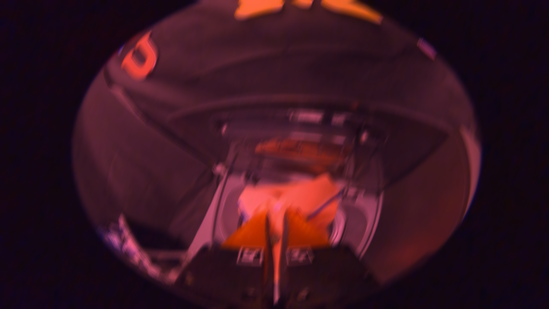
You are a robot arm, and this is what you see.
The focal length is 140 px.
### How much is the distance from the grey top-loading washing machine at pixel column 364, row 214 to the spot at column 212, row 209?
127.2 cm

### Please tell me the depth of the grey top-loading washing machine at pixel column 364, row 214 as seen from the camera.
21.0 cm

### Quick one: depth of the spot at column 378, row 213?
19.3 cm

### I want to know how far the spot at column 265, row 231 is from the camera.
9.6 cm

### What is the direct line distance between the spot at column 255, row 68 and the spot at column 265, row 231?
46.8 cm

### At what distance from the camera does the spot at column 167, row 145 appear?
67.1 cm

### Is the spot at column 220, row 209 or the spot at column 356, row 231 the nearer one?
The spot at column 356, row 231

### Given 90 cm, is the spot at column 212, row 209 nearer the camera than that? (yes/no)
No

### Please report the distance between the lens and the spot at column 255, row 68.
35.0 cm

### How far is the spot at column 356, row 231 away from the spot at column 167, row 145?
102.3 cm

